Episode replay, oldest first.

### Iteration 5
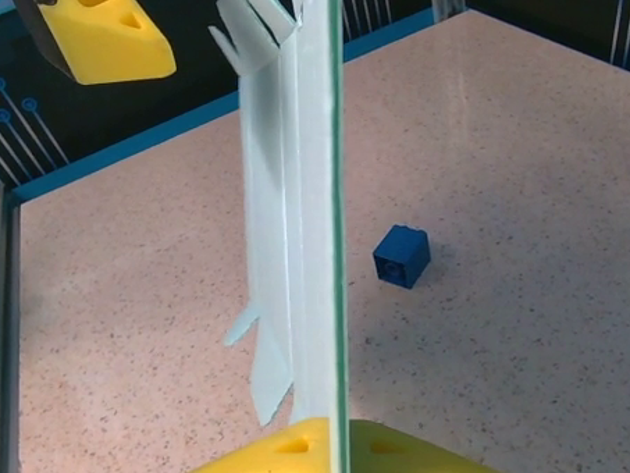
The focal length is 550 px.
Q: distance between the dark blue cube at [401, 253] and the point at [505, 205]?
around 4.9 inches
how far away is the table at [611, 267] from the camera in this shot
around 16.3 inches
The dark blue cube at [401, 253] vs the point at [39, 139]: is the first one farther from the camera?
no
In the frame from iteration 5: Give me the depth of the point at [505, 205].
around 19.4 inches
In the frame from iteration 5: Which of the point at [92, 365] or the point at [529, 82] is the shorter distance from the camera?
the point at [92, 365]

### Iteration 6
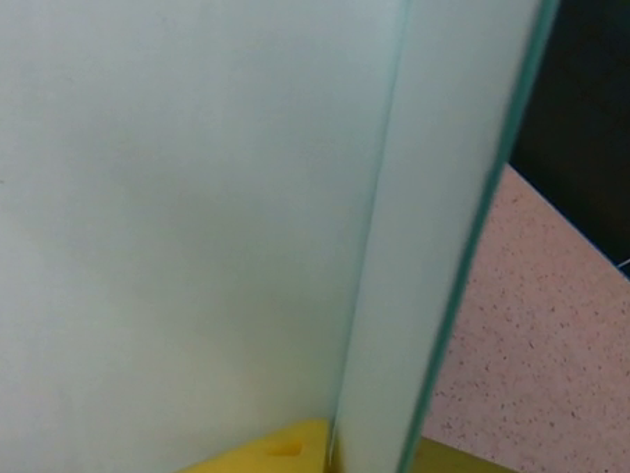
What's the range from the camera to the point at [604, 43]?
around 17.3 inches
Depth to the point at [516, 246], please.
around 18.2 inches

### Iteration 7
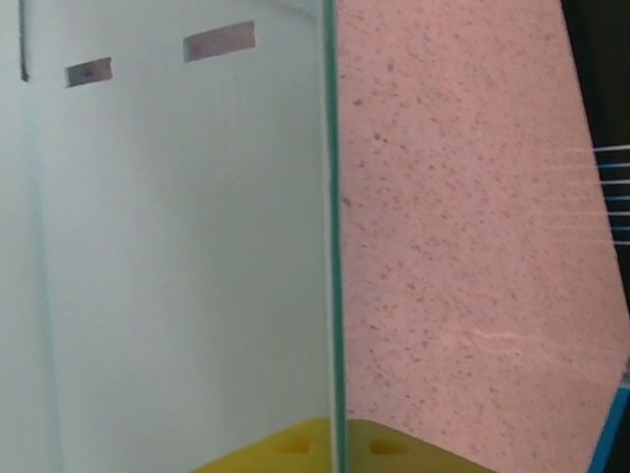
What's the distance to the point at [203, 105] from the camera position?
around 7.5 inches
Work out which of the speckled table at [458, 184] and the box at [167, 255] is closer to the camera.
the box
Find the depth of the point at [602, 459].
around 21.7 inches

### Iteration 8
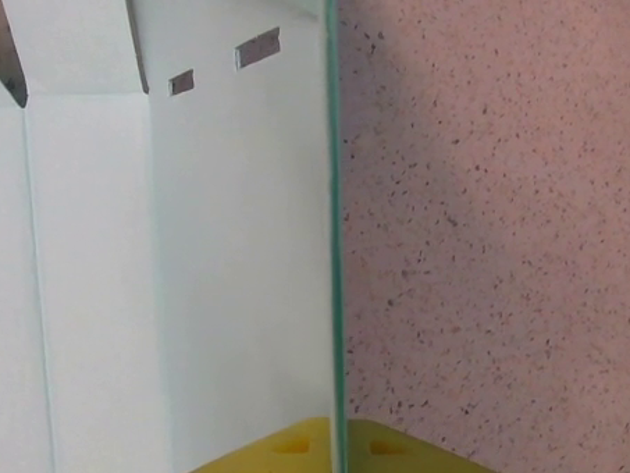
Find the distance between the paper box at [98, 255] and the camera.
around 7.5 inches
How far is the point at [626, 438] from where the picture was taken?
around 13.3 inches

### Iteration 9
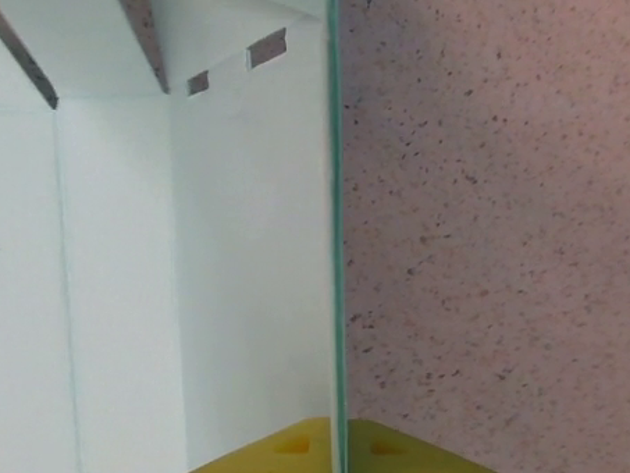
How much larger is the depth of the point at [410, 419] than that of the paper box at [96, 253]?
around 2.4 inches
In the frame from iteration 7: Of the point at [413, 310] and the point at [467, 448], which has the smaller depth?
the point at [413, 310]
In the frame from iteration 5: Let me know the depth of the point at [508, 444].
around 13.2 inches

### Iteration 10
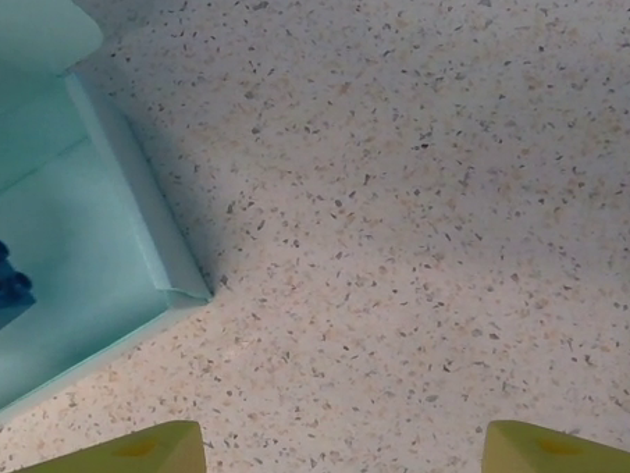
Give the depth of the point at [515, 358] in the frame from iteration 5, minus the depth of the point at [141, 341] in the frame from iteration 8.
7.3 inches
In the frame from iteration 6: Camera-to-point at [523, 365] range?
around 15.8 inches
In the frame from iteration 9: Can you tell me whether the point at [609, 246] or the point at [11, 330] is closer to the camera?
the point at [11, 330]
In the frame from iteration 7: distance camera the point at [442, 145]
around 12.1 inches
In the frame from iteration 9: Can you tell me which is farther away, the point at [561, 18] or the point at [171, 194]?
the point at [561, 18]
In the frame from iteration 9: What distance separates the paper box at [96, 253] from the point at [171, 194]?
around 1.3 inches
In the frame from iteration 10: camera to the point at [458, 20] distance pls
around 9.2 inches
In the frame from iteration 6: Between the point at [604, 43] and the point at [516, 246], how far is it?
around 7.2 inches
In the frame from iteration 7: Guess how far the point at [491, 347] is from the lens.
around 14.0 inches
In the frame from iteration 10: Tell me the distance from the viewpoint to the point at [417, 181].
around 8.9 inches
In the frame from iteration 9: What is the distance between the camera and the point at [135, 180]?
around 7.6 inches
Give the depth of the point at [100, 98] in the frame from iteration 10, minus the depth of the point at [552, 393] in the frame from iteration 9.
-1.8 inches
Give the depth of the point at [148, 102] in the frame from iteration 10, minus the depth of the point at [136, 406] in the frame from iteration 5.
-6.8 inches
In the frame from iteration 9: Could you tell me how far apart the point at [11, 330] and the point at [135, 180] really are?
around 2.6 inches
